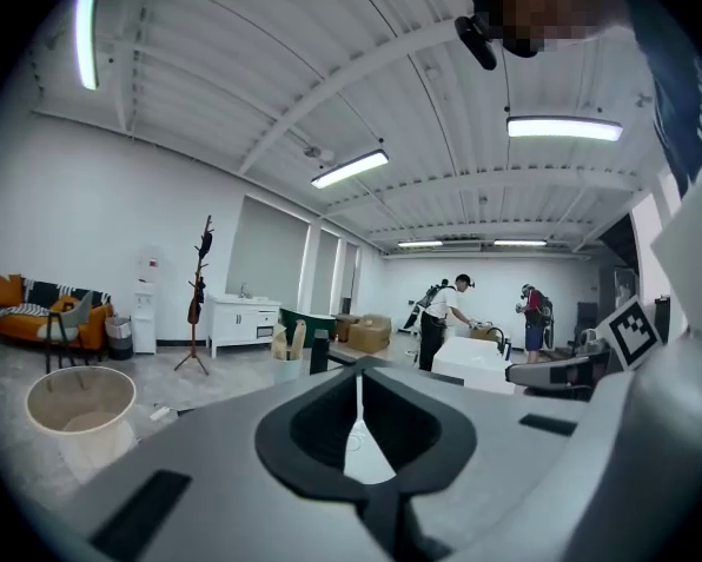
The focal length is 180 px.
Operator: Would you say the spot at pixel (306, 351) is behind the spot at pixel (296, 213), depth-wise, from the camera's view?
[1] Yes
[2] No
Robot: 2
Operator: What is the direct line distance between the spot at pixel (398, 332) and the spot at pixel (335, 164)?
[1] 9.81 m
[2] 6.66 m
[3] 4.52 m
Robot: 3
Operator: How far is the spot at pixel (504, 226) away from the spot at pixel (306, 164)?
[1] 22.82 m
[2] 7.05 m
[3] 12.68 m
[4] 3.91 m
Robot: 4
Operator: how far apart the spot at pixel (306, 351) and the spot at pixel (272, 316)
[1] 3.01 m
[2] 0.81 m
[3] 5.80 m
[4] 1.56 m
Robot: 2
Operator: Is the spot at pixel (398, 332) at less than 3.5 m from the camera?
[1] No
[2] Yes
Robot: 1
